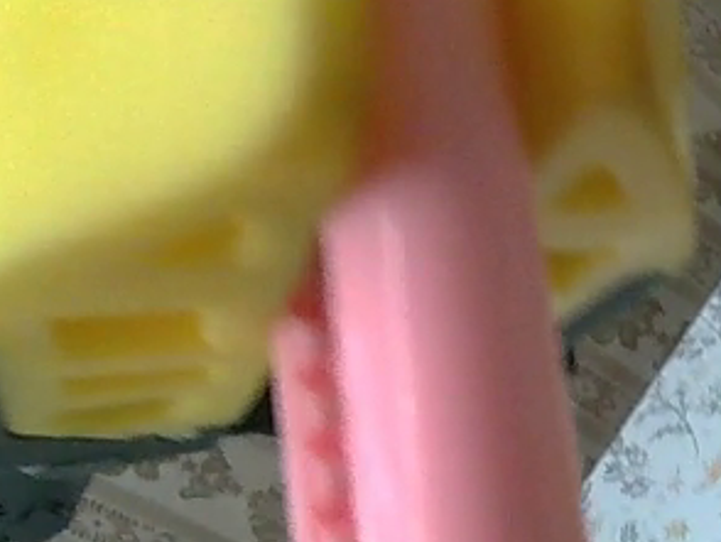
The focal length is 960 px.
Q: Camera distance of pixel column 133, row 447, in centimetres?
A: 9.2cm
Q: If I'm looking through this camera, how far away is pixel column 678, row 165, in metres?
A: 0.054m
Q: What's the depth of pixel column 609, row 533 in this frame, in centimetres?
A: 64.5cm
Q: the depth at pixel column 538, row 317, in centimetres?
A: 4.4cm
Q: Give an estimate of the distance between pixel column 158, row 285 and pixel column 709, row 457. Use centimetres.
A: 60.4cm
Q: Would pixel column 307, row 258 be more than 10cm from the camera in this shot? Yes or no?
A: no
